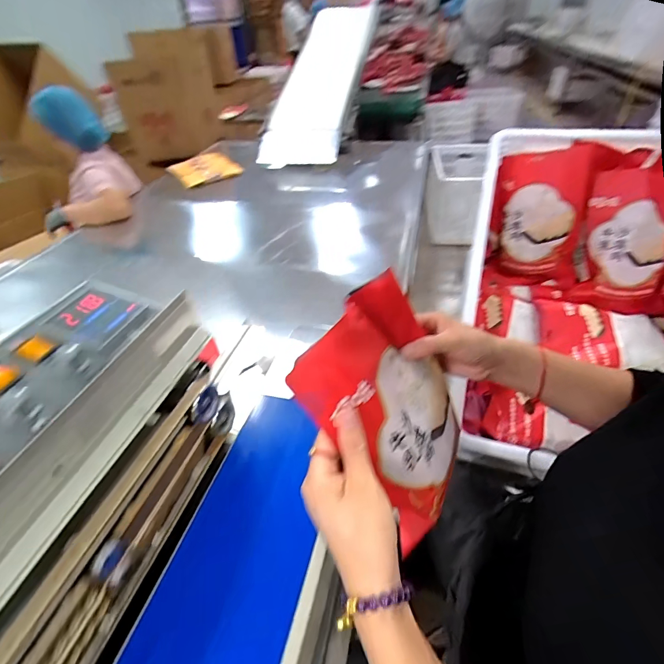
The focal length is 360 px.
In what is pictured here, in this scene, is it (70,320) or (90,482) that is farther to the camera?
(70,320)

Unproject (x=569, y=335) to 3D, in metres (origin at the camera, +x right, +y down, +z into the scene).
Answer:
(0.457, 0.006, 0.697)

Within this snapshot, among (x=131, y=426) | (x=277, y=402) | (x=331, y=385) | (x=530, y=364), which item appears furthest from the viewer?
(x=277, y=402)

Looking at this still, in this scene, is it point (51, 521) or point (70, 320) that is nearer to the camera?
point (51, 521)

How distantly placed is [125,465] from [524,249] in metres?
0.842

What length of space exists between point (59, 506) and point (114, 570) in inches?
3.53

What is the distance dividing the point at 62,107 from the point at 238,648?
1.656 meters

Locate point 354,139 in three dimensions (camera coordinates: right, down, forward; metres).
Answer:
(0.127, -1.073, 2.016)

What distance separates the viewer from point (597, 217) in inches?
29.12

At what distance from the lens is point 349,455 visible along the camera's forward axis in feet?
0.935

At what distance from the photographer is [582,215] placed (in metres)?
0.749

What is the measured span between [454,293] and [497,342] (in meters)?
1.878

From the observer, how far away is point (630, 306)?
74.5 cm

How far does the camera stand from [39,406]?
31.3 centimetres

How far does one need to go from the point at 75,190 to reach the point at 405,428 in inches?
65.62

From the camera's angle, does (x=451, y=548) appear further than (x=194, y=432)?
Yes

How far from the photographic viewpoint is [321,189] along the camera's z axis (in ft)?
6.235

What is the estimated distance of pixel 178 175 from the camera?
1588mm

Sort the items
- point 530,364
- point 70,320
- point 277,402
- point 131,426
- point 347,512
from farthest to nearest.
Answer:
1. point 277,402
2. point 530,364
3. point 70,320
4. point 131,426
5. point 347,512

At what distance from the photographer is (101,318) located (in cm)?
38.1

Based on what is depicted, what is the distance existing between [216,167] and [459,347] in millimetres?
1652

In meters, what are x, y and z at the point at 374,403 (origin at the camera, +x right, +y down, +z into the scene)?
(0.037, 0.062, 0.316)

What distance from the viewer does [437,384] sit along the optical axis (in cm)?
39.8
